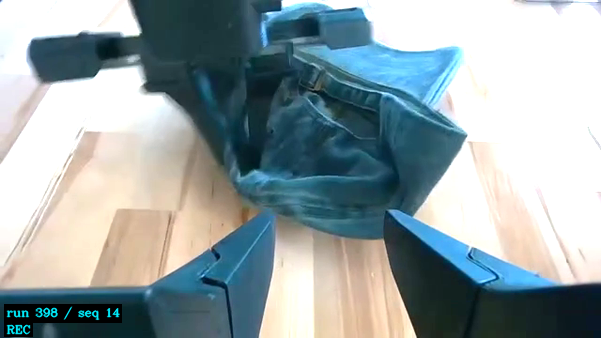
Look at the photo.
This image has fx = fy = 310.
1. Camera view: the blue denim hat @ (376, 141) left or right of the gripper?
Right
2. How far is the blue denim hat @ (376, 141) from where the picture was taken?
Roughly 233 millimeters
